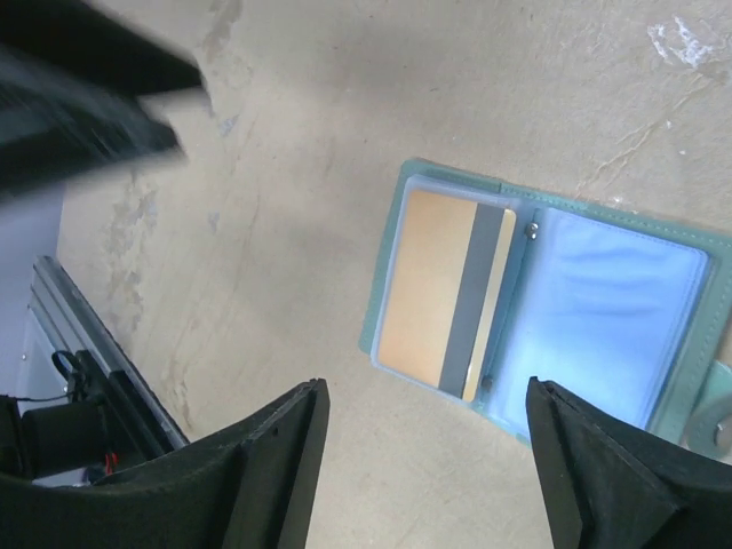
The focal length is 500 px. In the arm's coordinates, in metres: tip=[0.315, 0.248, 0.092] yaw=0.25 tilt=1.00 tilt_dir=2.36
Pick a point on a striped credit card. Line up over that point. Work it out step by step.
Striped credit card: pixel (454, 231)
Going straight down, the gripper lands at: (537, 378)
Offset right in the picture ≈ -0.032 m
Offset up in the picture ≈ 0.062 m
Picture right, in the arm's axes = (cos(yaw), sin(yaw)) = (cos(0.25), sin(0.25)) = (0.969, 0.247)
Picture up, in the arm's axes = (-sin(yaw), cos(yaw)) = (-0.247, 0.969)
Move = offset right × picture right + offset up × picture up = -0.032 × (0.969, 0.247) + 0.062 × (-0.247, 0.969) = (-0.046, 0.052) m
Target = tip + move = (0.315, 0.248) + (-0.046, 0.052) = (0.269, 0.300) m
Distance to move = √((-0.046)² + 0.052²) = 0.069 m
Lined up before moving (within 0.02 m)? 0.069 ≥ 0.02, so no
